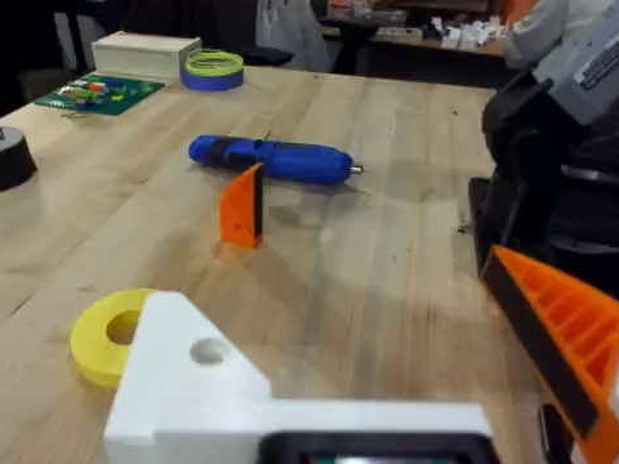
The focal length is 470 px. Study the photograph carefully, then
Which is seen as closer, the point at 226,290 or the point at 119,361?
the point at 119,361

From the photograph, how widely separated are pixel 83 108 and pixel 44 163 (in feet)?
0.622

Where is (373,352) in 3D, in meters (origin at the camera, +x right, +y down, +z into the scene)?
(0.048, 0.092, 0.365)

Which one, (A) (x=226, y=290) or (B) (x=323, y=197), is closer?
(A) (x=226, y=290)

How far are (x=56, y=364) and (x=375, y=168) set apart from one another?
438mm

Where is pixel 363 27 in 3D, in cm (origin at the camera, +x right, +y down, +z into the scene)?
(19.7, -76.4, 178.9)

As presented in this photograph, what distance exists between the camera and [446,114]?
2.606 feet

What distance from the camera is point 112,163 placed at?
1.943ft

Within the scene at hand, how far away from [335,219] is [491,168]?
0.253 meters

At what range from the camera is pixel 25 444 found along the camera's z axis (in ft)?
0.920

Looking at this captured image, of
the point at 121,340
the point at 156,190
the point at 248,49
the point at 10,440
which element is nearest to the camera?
the point at 10,440

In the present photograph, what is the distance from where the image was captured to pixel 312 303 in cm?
40.5

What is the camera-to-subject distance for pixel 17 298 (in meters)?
0.383

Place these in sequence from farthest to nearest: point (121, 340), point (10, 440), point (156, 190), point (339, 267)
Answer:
point (156, 190), point (339, 267), point (121, 340), point (10, 440)

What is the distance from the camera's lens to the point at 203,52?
0.922 meters

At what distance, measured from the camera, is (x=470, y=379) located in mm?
350

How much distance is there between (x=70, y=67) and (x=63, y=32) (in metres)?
0.166

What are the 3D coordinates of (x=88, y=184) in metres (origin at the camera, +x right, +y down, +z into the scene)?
(-0.266, -0.057, 0.546)

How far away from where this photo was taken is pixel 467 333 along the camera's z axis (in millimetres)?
389

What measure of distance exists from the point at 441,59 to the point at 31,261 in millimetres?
1728

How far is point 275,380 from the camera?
1.101ft

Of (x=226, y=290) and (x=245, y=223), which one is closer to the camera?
(x=226, y=290)

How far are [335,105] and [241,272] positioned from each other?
464mm
